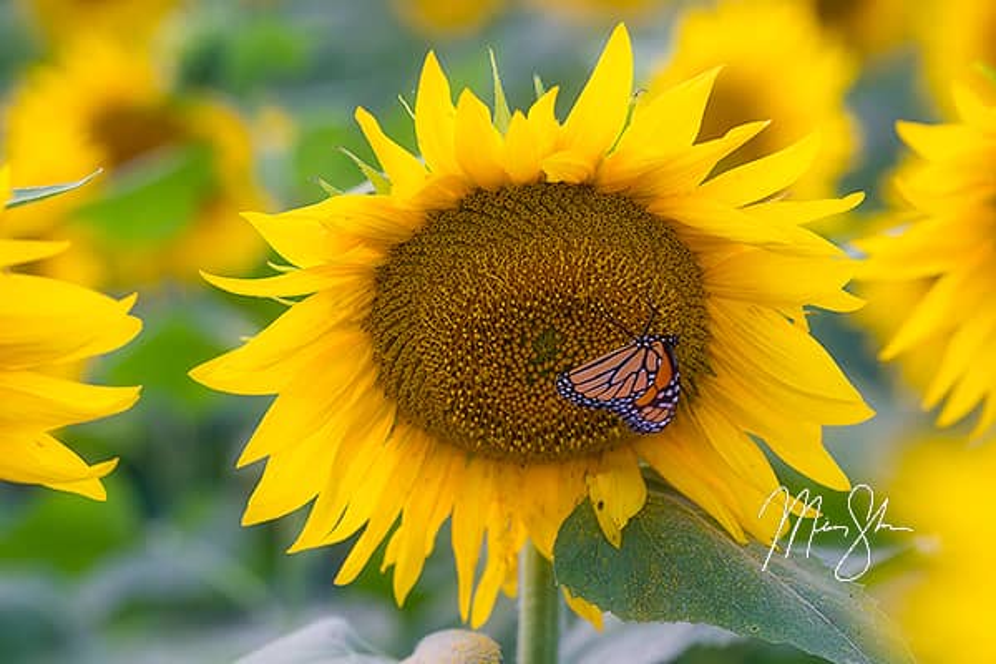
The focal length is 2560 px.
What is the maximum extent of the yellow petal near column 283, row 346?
around 7.2 centimeters
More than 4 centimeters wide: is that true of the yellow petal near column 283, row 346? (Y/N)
N
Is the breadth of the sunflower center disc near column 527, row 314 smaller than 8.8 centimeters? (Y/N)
N
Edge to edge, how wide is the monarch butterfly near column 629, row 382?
around 4.7 centimeters
